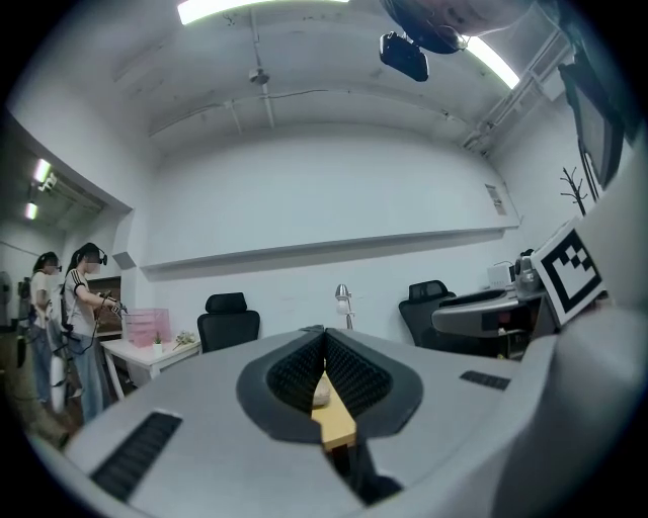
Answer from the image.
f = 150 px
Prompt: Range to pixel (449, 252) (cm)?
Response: around 139.7cm

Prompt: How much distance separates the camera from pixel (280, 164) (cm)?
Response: around 133.9cm

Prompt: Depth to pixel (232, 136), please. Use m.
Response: around 1.418m

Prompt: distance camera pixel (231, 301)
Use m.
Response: around 1.098m

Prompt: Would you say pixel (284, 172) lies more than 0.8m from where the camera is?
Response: yes

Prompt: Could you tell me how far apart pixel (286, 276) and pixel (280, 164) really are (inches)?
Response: around 42.7in

